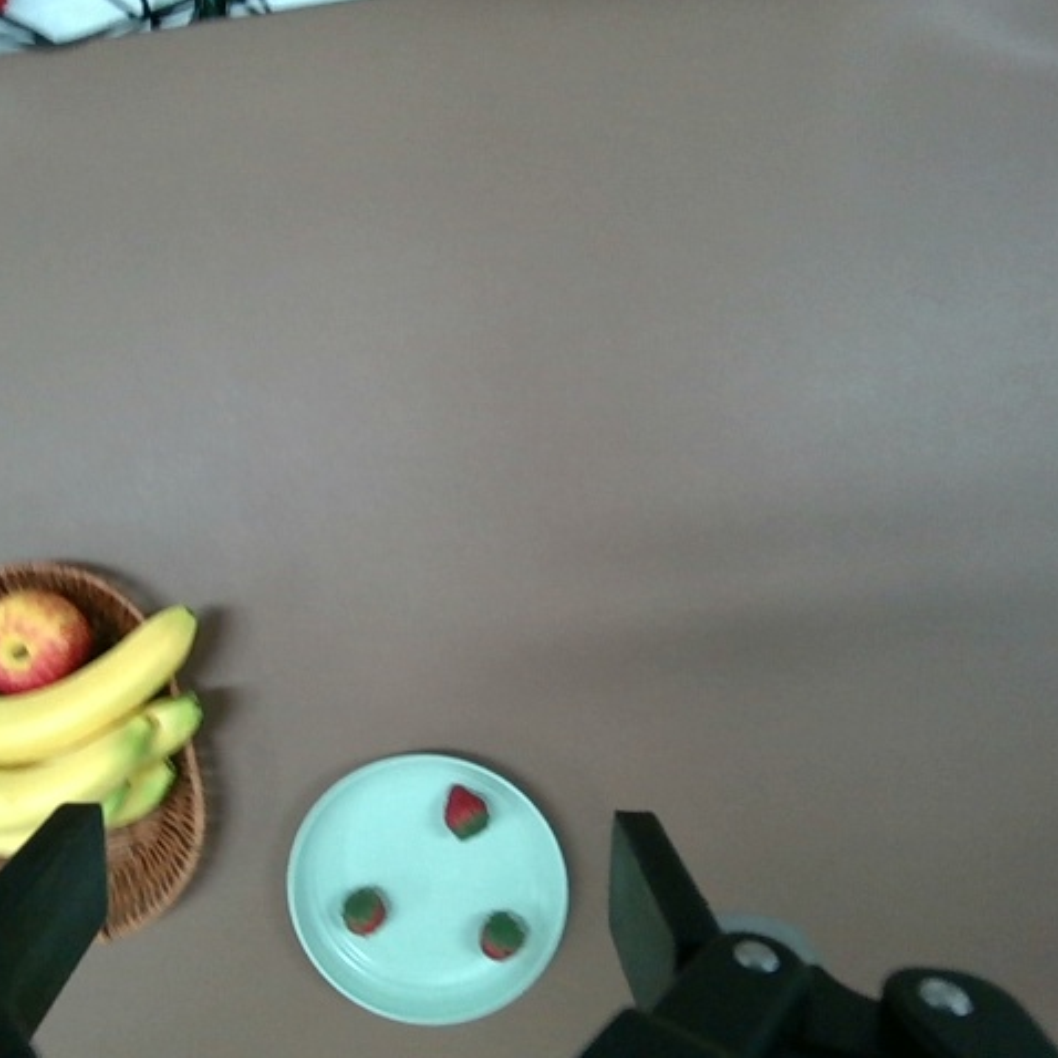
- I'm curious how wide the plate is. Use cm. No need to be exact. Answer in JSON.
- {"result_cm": 20}
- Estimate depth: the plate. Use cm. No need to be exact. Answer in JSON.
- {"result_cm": 63}
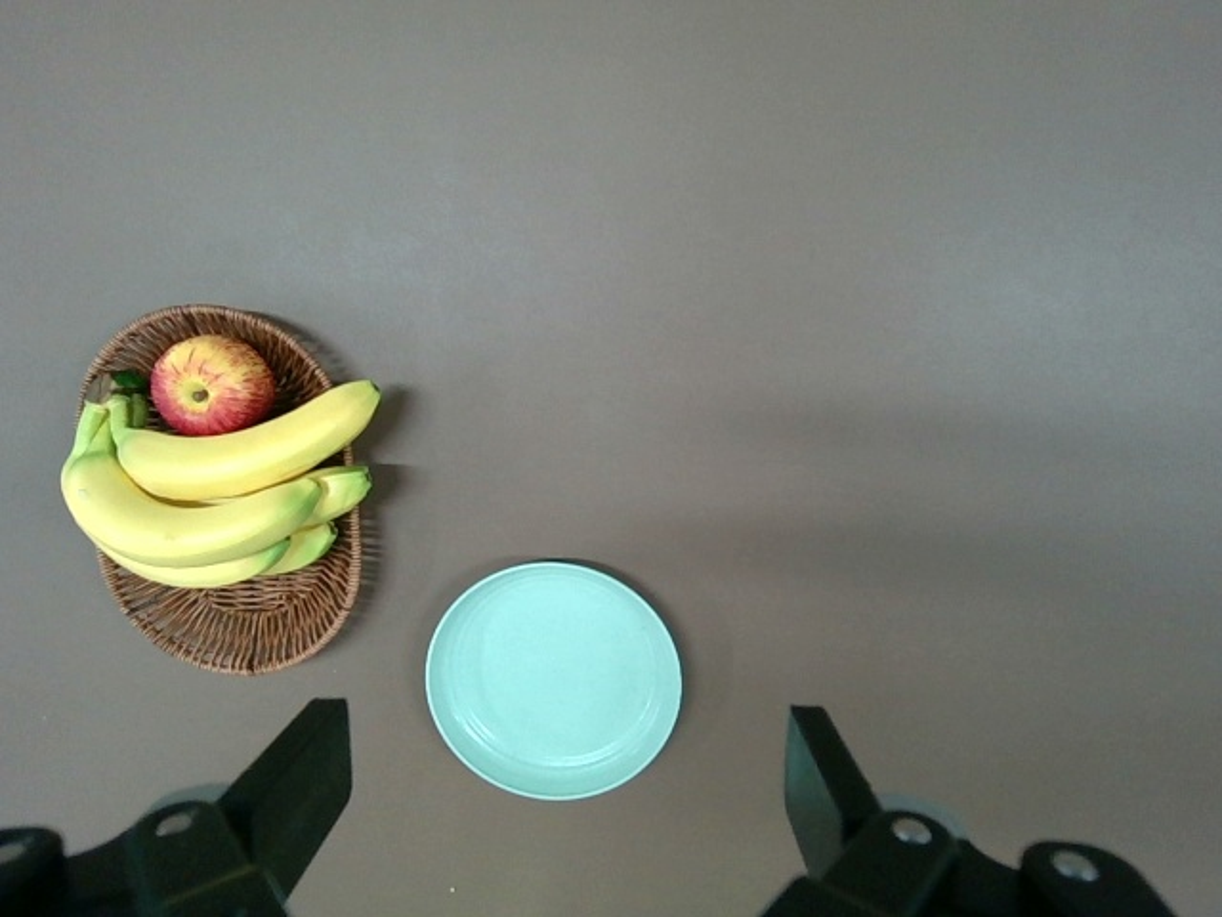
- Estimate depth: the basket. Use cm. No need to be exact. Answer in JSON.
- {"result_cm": 58}
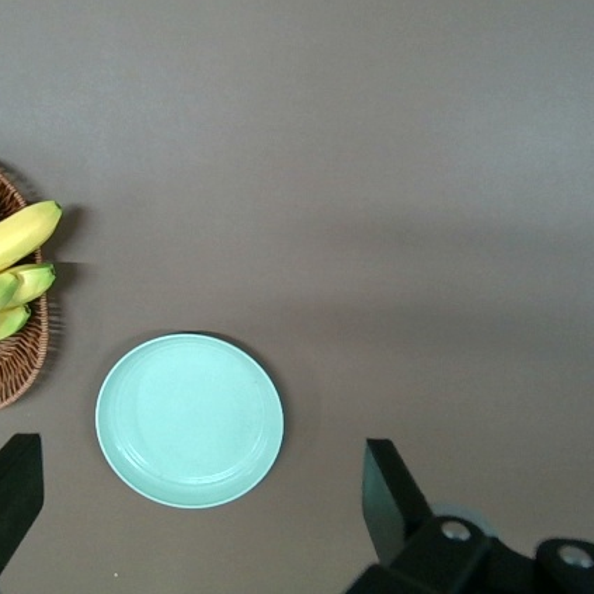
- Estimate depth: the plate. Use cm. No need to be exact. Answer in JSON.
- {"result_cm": 59}
